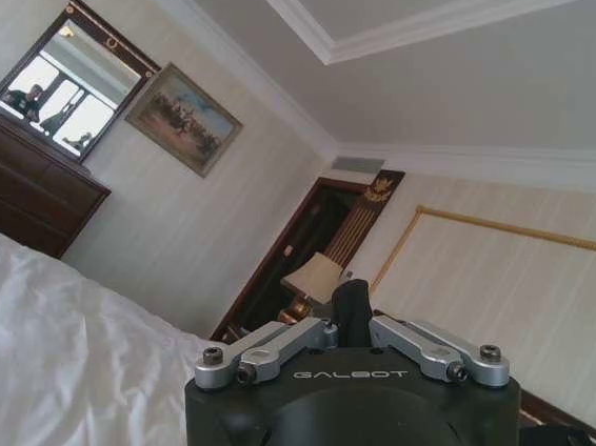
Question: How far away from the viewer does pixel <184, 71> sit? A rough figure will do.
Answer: Roughly 349 centimeters

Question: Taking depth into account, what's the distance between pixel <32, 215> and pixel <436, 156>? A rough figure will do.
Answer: Roughly 286 centimeters

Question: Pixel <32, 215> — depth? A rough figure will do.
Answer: Roughly 276 centimeters

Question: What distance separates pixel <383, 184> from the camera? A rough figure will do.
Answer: Roughly 338 centimeters

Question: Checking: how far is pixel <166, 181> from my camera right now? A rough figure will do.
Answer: Roughly 359 centimeters

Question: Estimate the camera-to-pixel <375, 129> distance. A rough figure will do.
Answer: Roughly 351 centimeters

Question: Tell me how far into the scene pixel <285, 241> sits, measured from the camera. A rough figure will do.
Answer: Roughly 408 centimeters

